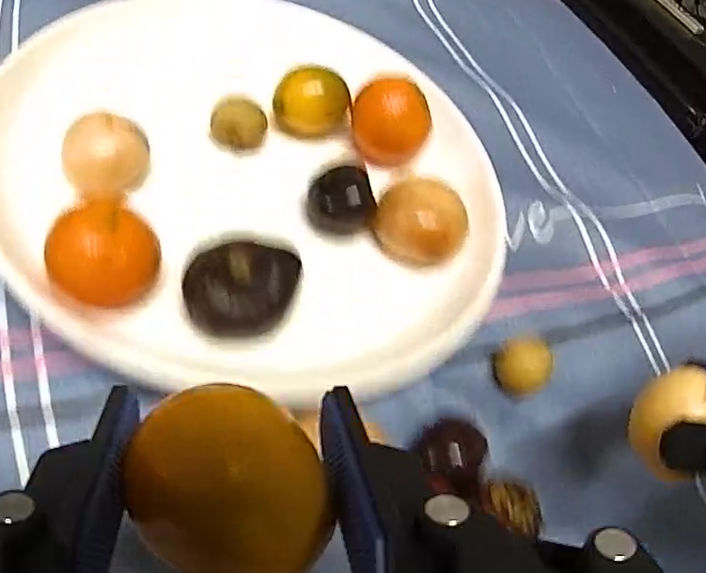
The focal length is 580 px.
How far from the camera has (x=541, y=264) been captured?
0.312m

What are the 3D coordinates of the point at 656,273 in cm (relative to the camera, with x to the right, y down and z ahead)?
(19.7, -0.5, 33.5)

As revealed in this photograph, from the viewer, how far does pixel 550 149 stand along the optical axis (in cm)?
36.8

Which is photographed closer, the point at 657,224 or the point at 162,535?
the point at 162,535

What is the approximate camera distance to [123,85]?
0.278 m

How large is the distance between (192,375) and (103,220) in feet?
0.213

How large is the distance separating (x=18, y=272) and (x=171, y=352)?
0.208ft

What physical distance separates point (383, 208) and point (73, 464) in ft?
0.651

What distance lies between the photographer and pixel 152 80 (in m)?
0.289

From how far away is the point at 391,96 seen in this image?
0.930 ft

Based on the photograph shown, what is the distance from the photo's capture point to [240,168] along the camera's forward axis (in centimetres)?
27.8

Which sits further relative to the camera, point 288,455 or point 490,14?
point 490,14

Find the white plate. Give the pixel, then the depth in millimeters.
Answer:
[87, 52], 267 millimeters

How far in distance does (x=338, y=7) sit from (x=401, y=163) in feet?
0.533

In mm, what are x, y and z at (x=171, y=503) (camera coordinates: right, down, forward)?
(-30, 38, 92)

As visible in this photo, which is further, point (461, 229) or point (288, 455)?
point (461, 229)

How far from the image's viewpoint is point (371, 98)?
0.284 metres

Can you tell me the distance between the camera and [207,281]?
0.686 ft
